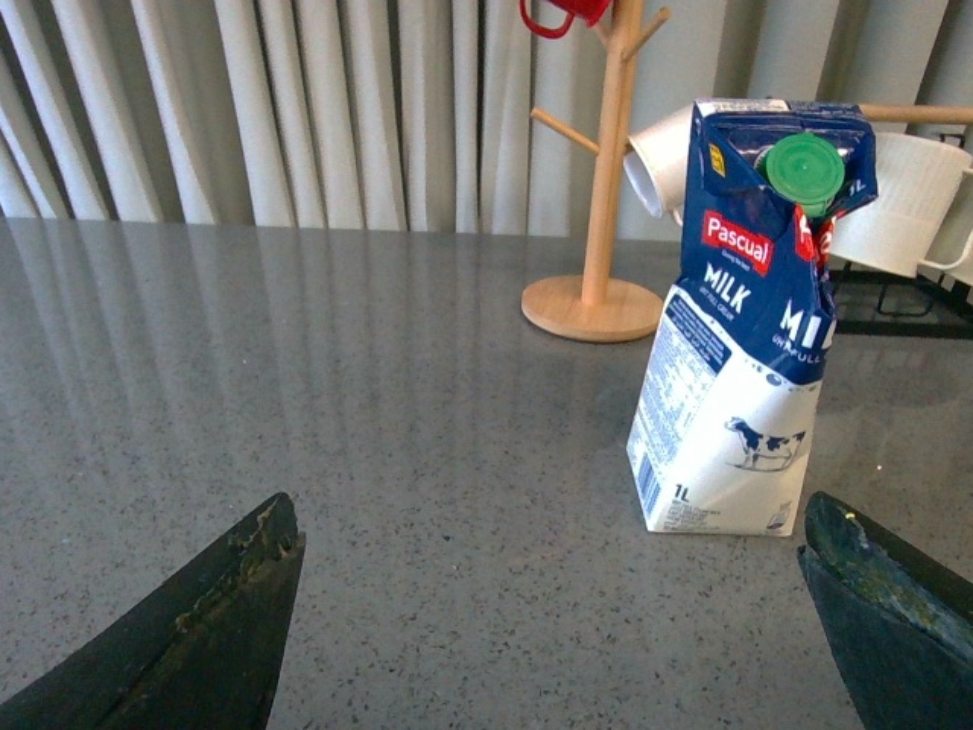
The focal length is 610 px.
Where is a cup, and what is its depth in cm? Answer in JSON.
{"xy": [887, 236], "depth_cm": 46.2}
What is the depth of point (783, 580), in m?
0.28
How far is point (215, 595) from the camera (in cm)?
7.3
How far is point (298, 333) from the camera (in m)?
0.49
